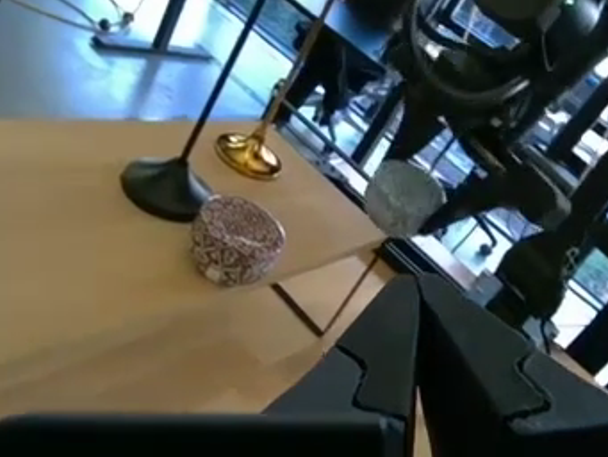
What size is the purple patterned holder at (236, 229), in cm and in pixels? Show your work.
Actual span: about 5.7 cm
Edges: (195, 223), (273, 262)
Apparent span = sqrt((273 - 195)^2 + (262 - 223)^2) = 87 px
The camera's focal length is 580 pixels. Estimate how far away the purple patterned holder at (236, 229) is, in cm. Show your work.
Distance from the camera = focal length * actual span / apparent span = 580 * 5.7 / 87 = 38.0 cm
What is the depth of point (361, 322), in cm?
8.2
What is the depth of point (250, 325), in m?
0.598
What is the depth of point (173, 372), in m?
0.502
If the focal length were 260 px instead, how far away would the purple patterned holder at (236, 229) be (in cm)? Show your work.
Distance from the camera = focal length * actual span / apparent span = 260 * 5.7 / 87 = 17.0 cm
